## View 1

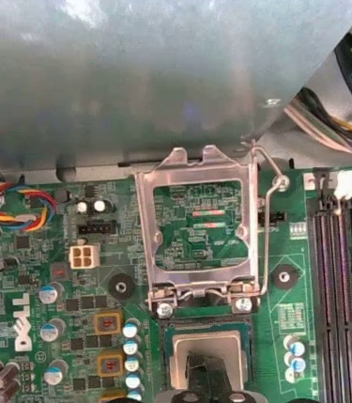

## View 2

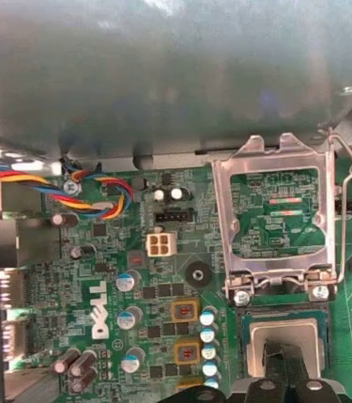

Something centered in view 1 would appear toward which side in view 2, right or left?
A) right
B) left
A
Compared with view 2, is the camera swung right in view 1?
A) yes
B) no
A
